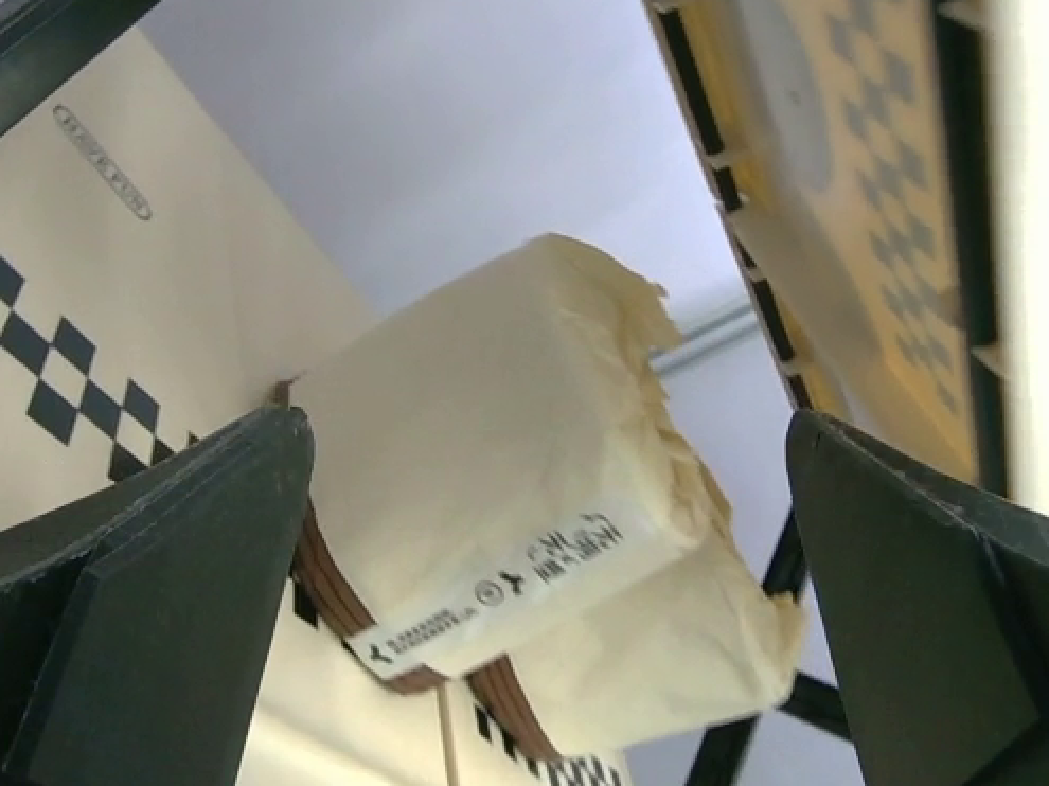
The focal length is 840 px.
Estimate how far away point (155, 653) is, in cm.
8.9
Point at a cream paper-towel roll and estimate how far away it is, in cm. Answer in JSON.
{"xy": [505, 481], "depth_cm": 24.0}
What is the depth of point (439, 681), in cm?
27.4
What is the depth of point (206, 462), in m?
0.109
